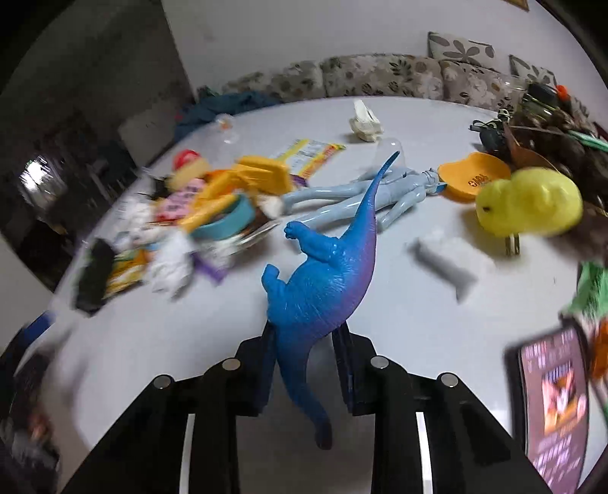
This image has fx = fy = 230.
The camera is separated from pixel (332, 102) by 45.0 centimeters.
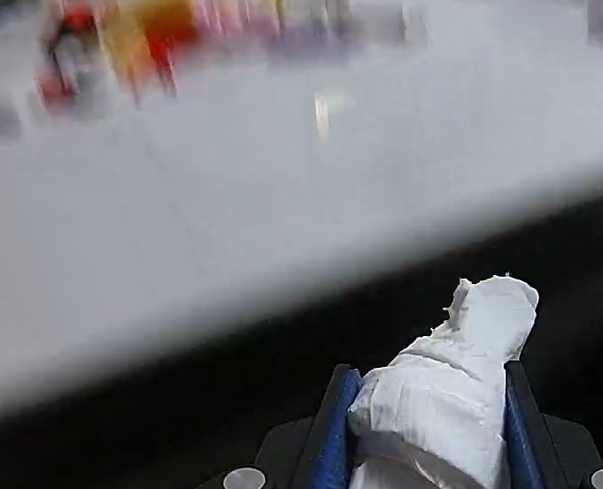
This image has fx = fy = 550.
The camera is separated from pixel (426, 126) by 30.1 centimeters.
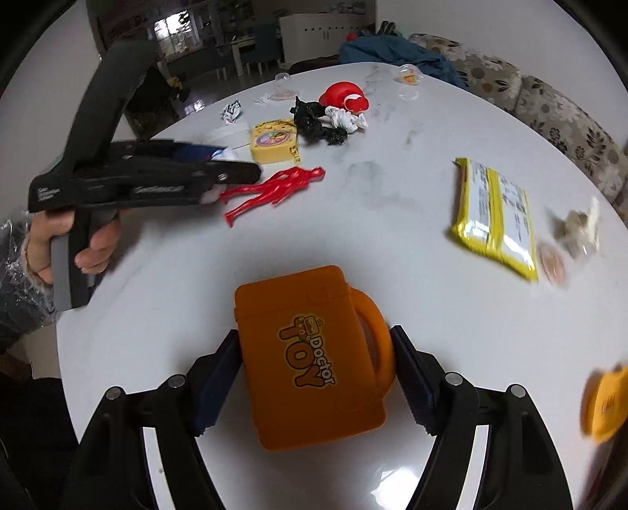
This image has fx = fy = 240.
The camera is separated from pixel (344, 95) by 22.9 centimeters.
